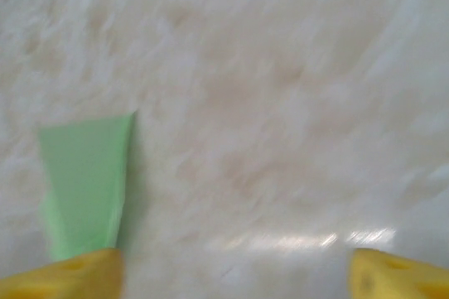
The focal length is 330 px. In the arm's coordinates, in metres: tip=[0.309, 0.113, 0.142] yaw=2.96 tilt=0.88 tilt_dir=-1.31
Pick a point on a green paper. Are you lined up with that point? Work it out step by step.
Green paper: at (85, 152)
Where the gripper would land if it went straight down: (328, 256)
Error right in the image ≈ -0.240 m
Error up in the image ≈ 0.099 m
Image right, in the arm's axes = (cos(yaw), sin(yaw)) = (cos(2.96), sin(2.96)) = (-0.984, 0.181)
Image up, in the arm's axes = (-sin(yaw), cos(yaw)) = (-0.181, -0.984)
Move = error right × image right + error up × image up = -0.240 × (-0.984, 0.181) + 0.099 × (-0.181, -0.984) = (0.218, -0.141) m
Target = tip + move = (0.309, 0.113) + (0.218, -0.141) = (0.527, -0.028) m
Distance to move = √(0.218² + (-0.141)²) = 0.260 m
Lined up (within 0.02 m)? 0.260 ≥ 0.02, so no
